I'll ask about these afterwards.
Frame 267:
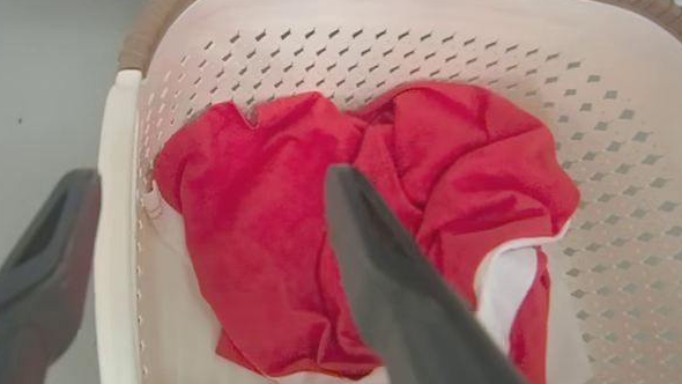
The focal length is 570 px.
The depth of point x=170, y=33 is 20 centimetres.
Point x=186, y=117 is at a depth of 30 centimetres.
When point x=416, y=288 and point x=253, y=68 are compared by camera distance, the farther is point x=253, y=68.
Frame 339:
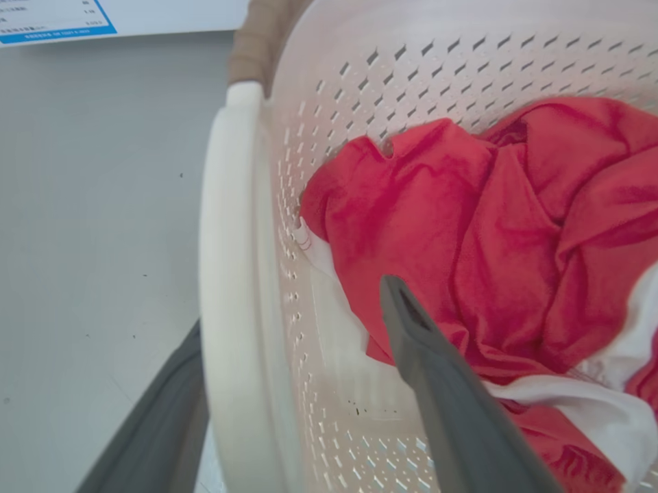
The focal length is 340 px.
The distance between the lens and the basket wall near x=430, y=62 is 15 centimetres.
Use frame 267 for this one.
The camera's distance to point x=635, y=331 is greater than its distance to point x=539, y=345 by 6 centimetres.
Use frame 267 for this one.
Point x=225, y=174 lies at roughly 31 centimetres from the camera.
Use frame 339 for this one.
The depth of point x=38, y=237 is 20 centimetres.
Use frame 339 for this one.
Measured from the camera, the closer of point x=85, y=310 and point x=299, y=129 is point x=299, y=129.
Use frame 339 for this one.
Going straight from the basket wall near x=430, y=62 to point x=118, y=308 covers 22 centimetres.
